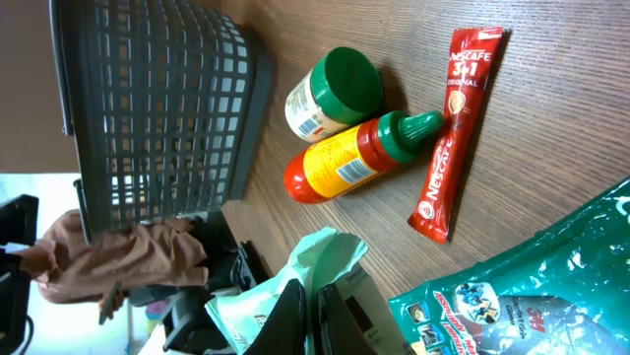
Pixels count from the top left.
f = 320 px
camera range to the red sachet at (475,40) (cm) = 21.3
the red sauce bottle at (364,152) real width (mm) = 46
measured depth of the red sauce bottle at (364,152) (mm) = 261
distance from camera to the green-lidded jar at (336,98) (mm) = 271
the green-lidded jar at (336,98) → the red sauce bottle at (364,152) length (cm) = 5.3
